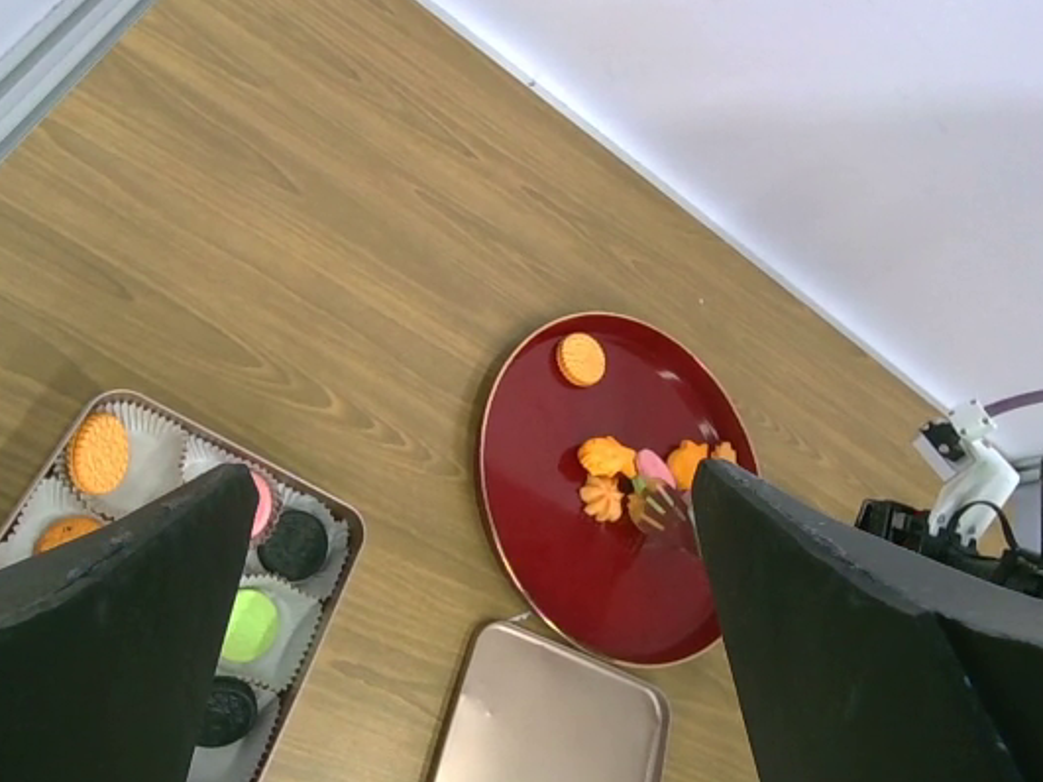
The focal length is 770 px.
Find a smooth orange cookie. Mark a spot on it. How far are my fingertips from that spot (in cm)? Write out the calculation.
Where the fingertips would meet: pixel (470, 482), depth ≈ 14.9 cm
Smooth orange cookie: pixel (101, 445), depth ≈ 44.5 cm
Ahead = object depth - fingertip depth = 44.5 - 14.9 = 29.6 cm
Right of the fingertips ≈ -21.9 cm
Down from the fingertips ≈ 1.4 cm
Total distance = sqrt(ahead^2 + right^2 + down^2) = sqrt(29.6^2 + (-21.9)^2 + 1.4^2) = 36.8 cm
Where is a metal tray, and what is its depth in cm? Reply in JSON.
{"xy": [548, 763], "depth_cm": 55.7}
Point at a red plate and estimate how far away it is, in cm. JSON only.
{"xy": [627, 596], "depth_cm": 63.3}
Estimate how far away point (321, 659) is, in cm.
50.3
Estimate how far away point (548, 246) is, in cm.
71.2
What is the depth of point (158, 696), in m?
0.106
